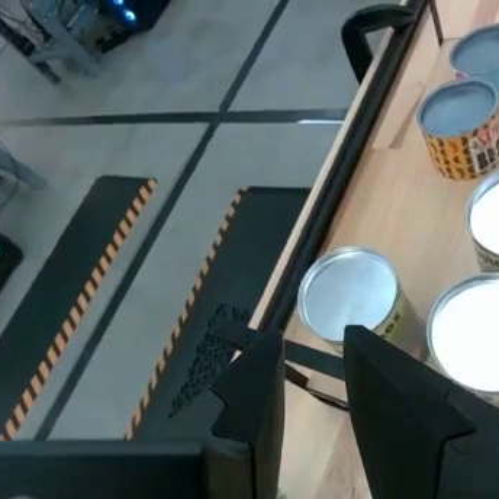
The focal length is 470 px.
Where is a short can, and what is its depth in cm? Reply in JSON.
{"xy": [348, 295], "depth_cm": 30.9}
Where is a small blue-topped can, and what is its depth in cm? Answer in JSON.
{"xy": [488, 52], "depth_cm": 45.1}
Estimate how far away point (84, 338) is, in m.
1.961
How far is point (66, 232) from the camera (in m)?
2.423
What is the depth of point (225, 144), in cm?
212.1
